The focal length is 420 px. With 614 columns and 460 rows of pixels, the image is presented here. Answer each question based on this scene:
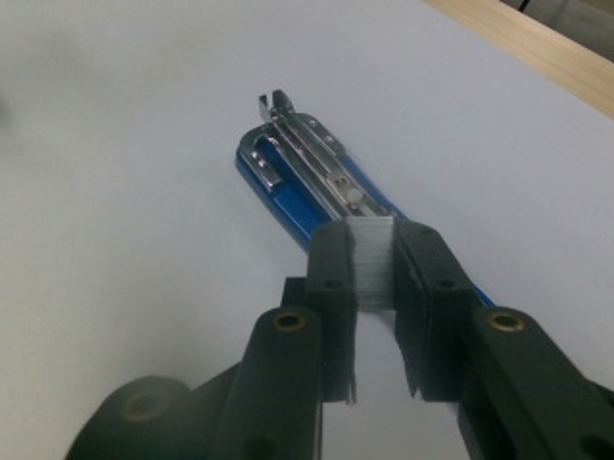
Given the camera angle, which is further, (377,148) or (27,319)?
(377,148)

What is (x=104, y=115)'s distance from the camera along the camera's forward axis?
0.962 ft

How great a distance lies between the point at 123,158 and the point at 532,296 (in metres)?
0.251

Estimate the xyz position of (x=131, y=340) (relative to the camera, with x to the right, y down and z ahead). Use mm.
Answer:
(-82, 52, 200)

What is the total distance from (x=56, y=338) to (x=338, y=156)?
17.0cm

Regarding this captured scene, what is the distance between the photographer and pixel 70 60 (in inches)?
13.04

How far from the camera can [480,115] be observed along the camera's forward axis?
282 millimetres

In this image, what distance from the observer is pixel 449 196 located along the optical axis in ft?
0.797

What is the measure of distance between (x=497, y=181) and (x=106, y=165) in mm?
242

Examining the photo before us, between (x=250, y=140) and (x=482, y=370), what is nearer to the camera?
(x=482, y=370)

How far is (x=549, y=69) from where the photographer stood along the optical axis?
34.9cm

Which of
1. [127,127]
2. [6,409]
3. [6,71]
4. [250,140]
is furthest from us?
[6,71]

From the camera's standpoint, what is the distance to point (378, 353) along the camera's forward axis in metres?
0.191

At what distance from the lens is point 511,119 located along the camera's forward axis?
0.279 metres

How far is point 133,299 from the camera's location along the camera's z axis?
21.2cm

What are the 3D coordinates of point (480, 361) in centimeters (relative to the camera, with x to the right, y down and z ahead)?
(2.6, 2.0, 6.2)

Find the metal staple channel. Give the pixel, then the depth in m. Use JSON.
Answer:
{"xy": [311, 167], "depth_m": 0.220}

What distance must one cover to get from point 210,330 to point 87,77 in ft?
0.756
